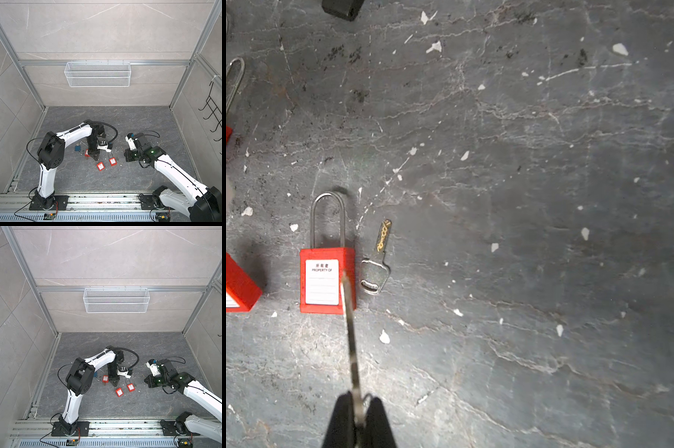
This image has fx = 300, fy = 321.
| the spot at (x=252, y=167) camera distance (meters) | 0.234 |
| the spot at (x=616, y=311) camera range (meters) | 0.207 |
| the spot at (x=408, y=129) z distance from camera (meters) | 0.227 |
